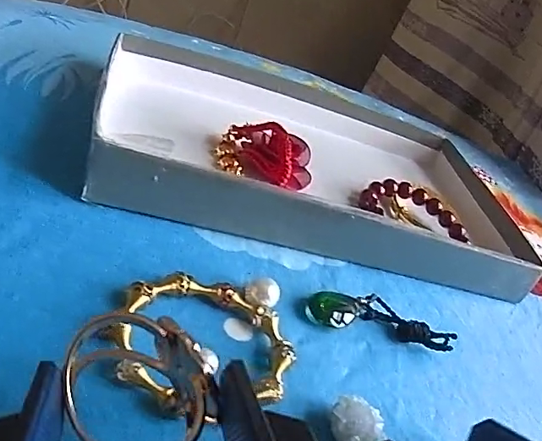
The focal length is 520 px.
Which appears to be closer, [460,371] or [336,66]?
[460,371]

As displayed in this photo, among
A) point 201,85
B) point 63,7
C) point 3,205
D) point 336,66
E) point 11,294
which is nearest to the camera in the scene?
point 11,294

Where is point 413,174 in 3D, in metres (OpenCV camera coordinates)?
(0.122, -0.038, 0.428)

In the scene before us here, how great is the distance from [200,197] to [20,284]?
0.304 ft

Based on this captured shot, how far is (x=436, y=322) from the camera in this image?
0.28 m

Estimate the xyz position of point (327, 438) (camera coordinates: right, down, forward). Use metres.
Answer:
(0.024, 0.080, 0.184)

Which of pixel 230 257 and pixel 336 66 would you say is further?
pixel 336 66

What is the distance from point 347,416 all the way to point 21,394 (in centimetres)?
11.5

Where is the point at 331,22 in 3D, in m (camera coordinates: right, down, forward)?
(0.140, -0.403, 1.023)

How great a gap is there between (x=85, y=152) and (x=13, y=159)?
0.135ft

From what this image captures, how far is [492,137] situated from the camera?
76.1cm

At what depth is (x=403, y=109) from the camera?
0.80m

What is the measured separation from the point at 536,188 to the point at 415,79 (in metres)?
0.26

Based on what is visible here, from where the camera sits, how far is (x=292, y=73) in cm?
51.6

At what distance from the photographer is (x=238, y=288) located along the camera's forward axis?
0.22 meters

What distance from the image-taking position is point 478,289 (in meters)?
0.32

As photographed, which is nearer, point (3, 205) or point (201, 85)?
point (3, 205)

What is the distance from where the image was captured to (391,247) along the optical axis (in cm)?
27.8

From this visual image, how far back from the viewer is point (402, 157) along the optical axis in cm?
45.0

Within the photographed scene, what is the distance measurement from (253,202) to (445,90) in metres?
0.63

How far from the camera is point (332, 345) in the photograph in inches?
8.89

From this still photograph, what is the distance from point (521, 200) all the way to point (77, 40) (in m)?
0.48

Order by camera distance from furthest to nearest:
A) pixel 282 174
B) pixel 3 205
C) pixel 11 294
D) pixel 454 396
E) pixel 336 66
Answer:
pixel 336 66 > pixel 282 174 > pixel 454 396 > pixel 3 205 > pixel 11 294
